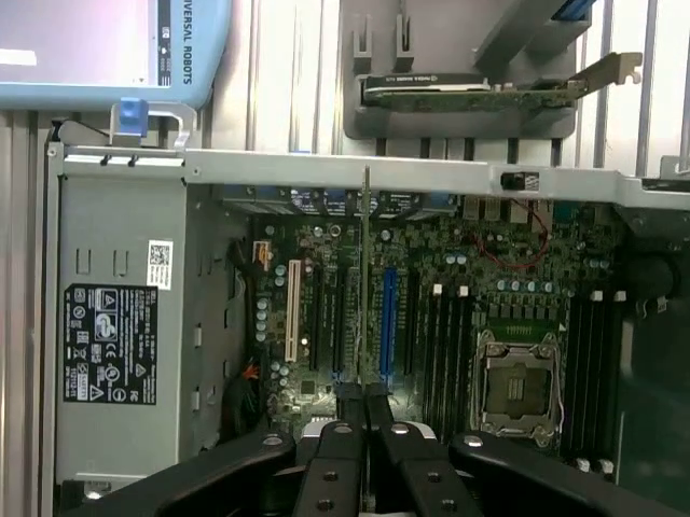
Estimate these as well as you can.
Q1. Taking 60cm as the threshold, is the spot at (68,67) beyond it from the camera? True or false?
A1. false

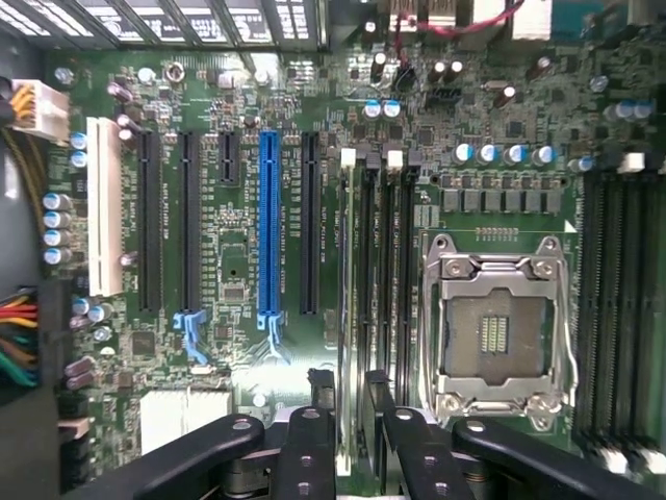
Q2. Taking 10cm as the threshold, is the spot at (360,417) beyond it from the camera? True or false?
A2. true

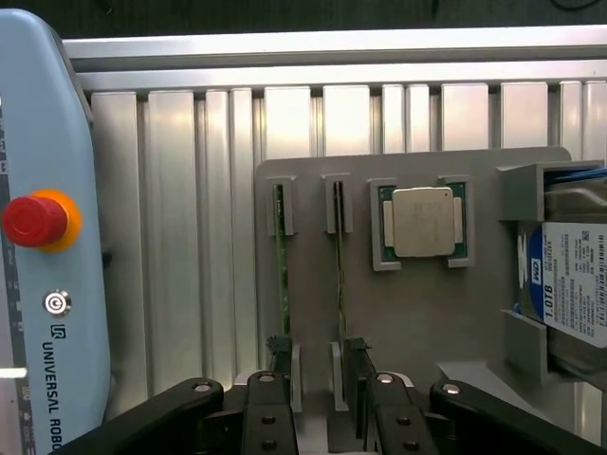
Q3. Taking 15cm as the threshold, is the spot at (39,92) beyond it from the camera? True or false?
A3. true

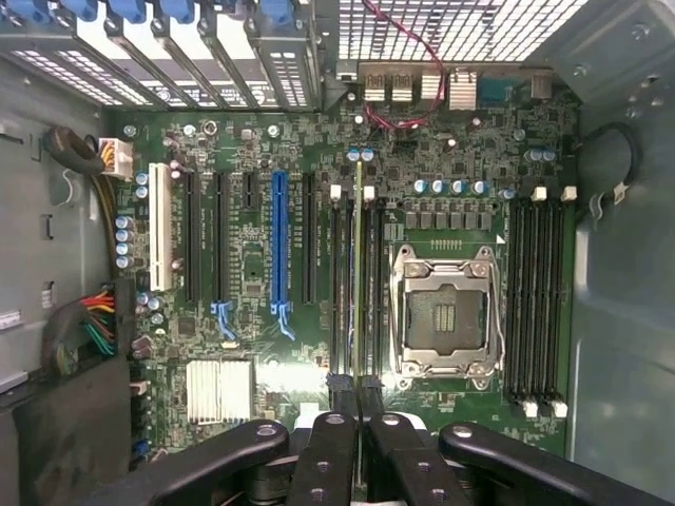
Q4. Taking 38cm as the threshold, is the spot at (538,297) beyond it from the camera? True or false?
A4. false

